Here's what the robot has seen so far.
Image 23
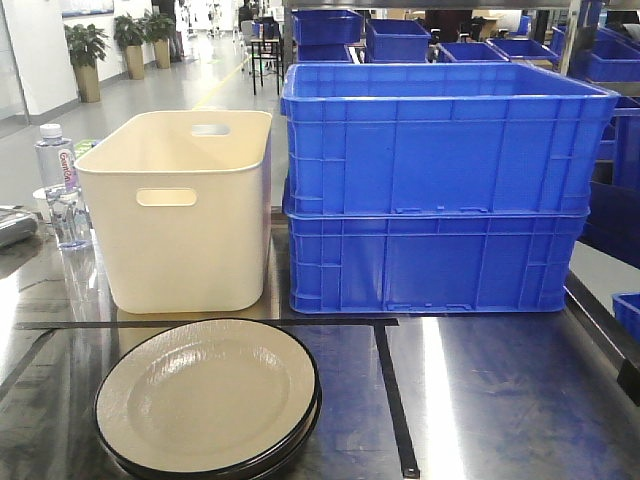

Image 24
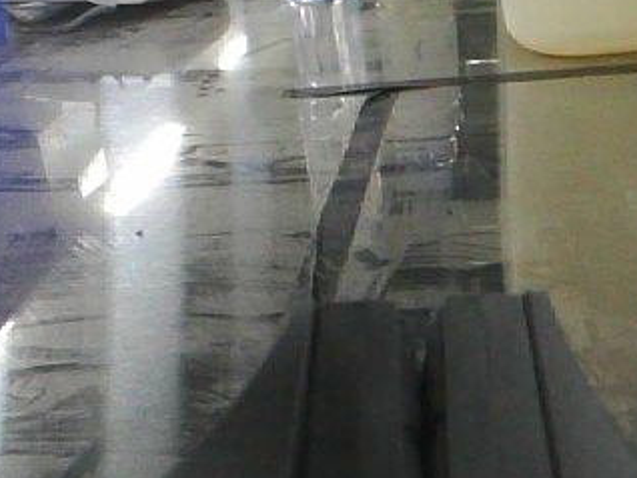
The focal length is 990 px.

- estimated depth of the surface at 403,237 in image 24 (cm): 37.1
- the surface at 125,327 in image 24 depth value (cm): 34.1
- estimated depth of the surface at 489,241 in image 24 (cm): 35.8
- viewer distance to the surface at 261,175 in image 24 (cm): 44.5
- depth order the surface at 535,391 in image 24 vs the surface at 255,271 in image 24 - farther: surface at 255,271 in image 24
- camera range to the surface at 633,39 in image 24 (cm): 52.1
